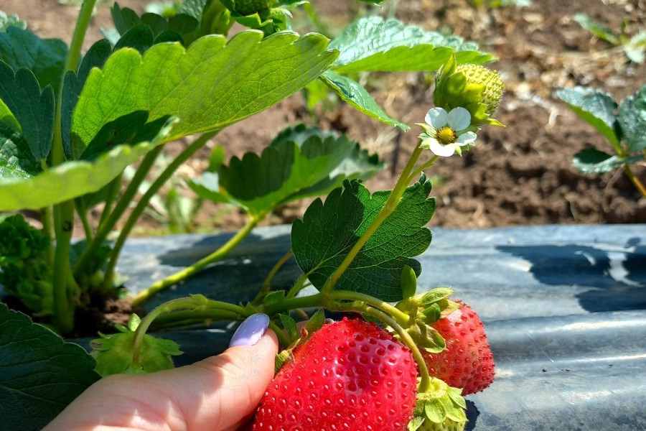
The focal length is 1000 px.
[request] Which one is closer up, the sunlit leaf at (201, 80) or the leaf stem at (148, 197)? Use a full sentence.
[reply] Of the sunlit leaf at (201, 80) and the leaf stem at (148, 197), the lower depth value goes to the sunlit leaf.
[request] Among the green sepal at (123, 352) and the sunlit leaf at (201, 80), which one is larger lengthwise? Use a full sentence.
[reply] Of the two objects, the green sepal at (123, 352) and the sunlit leaf at (201, 80), the larger is the sunlit leaf.
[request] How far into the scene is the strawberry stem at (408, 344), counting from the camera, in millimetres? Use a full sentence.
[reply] The estimated depth of the strawberry stem at (408, 344) from the camera is 292 mm.
